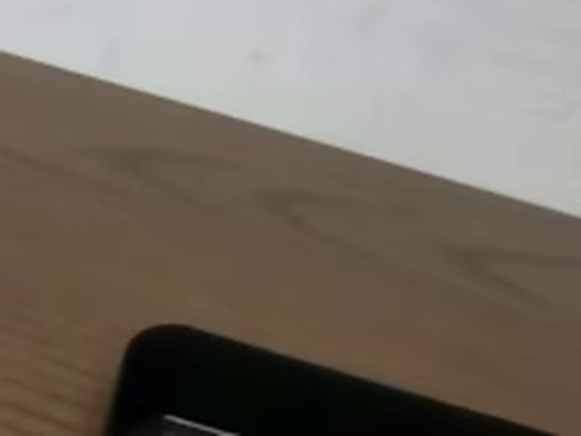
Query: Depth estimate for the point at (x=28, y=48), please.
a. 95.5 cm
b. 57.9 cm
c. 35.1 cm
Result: b
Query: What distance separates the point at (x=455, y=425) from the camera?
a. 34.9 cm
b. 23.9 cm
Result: a
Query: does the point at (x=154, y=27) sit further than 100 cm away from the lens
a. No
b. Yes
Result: a
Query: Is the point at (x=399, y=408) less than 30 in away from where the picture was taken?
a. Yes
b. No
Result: a
